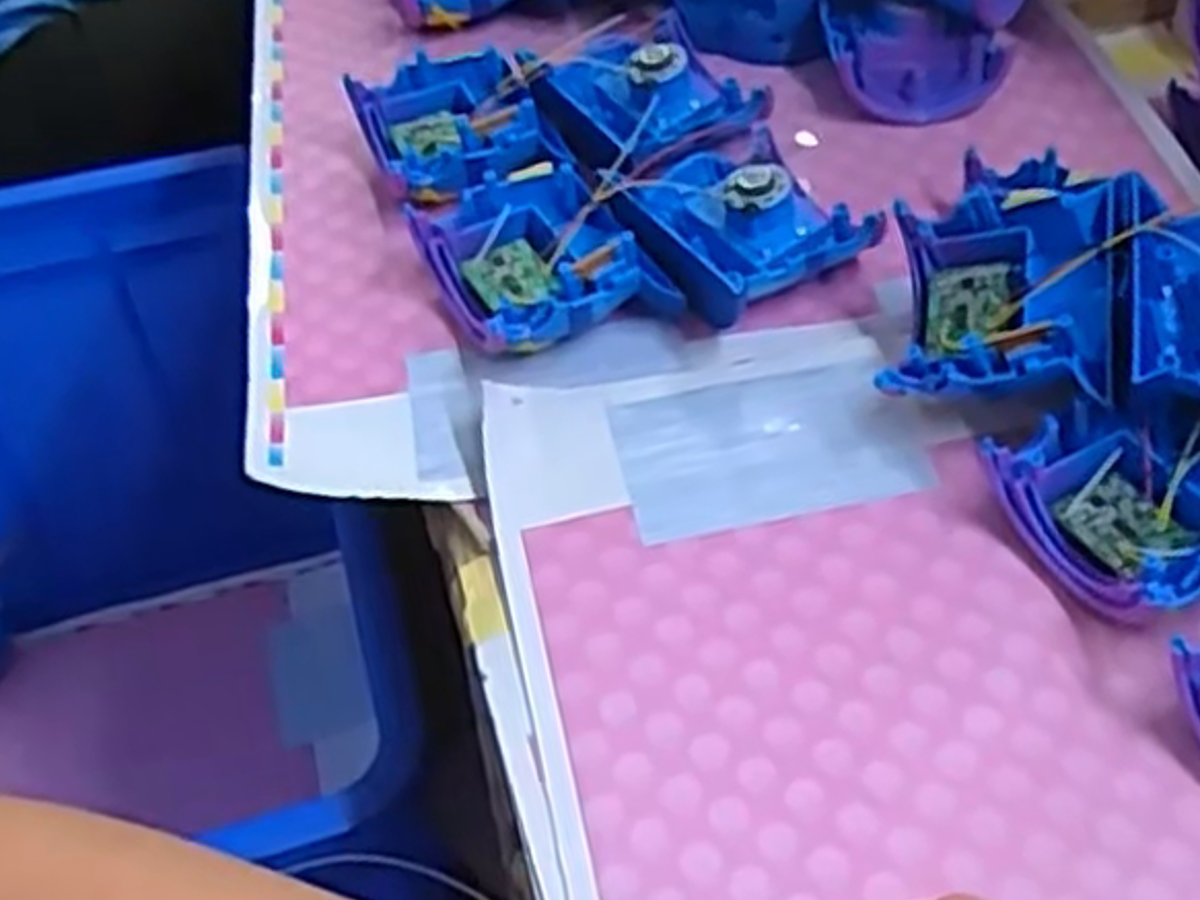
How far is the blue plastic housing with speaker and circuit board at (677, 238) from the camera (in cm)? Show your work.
Edges: (439, 291), (880, 219)
True size ≈ 18.2 cm
Apparent size = √((880 − 439)² + (291 − 219)²) = 447 px
Focal length ≈ 1400 px
Distance from the camera = focal length × true size ÷ apparent size = 1400 × 18.2 ÷ 447 = 57.0 cm
